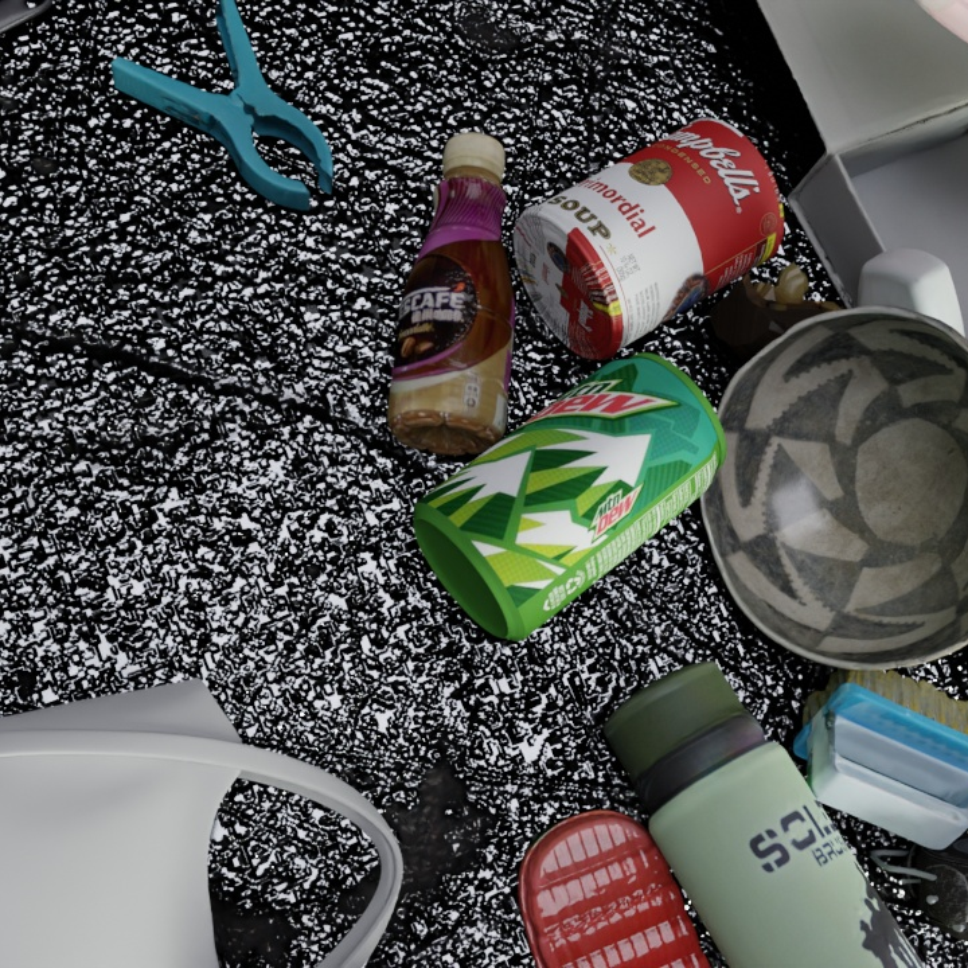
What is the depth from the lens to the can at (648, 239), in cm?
65.3
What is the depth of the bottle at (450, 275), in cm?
63.3
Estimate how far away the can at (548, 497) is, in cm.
60.8
